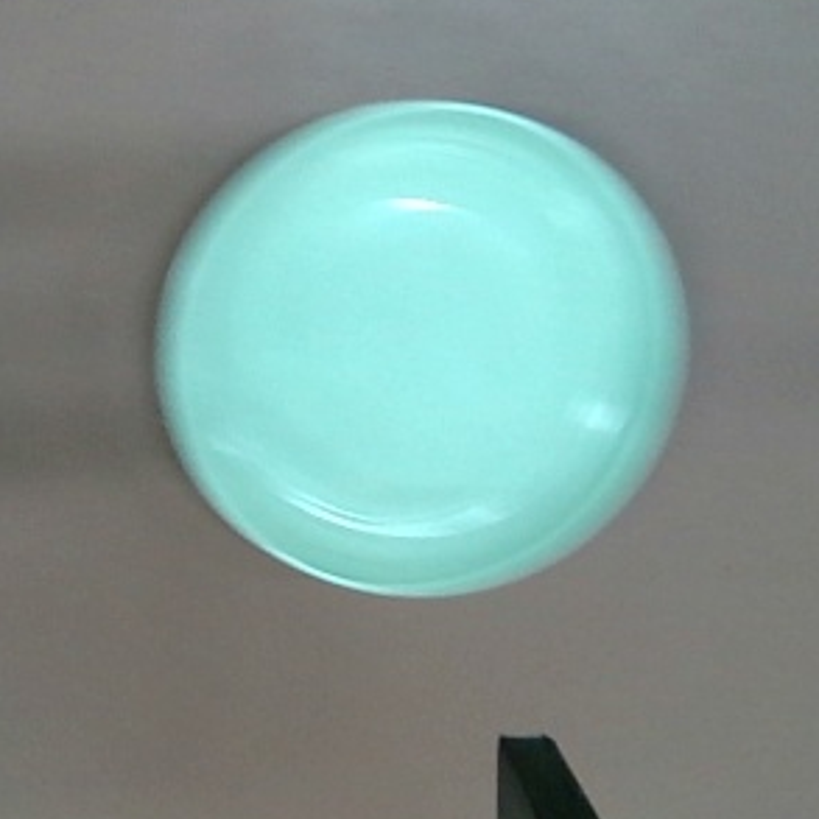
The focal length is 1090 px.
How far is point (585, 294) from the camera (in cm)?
43.2
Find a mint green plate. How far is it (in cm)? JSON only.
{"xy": [420, 339], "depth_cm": 43.8}
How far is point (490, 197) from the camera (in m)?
0.422
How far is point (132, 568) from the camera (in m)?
0.469
